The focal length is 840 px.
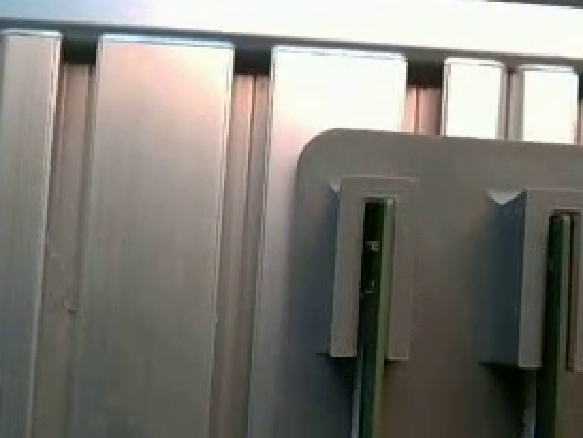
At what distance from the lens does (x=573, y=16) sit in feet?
0.659

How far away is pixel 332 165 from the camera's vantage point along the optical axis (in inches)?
7.42

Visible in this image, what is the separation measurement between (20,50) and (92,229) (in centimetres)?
4.5

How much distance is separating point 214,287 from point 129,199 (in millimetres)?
28

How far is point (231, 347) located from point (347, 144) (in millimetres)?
53

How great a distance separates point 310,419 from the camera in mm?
183

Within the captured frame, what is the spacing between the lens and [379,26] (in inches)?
7.90

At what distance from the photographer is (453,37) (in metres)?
0.200

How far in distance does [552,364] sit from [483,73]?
74 mm

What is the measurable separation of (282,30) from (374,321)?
77 millimetres

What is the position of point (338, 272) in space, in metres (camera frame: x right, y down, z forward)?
(0.009, 0.011, 0.163)

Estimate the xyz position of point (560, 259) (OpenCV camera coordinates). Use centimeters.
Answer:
(5.1, 0.8, 15.8)

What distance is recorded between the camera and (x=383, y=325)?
0.157 m

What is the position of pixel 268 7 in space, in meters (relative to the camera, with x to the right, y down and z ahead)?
(-0.005, -0.049, 0.201)

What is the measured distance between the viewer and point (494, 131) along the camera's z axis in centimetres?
19.6

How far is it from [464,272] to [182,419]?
71 mm

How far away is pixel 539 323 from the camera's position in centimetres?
16.1

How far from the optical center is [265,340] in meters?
0.189
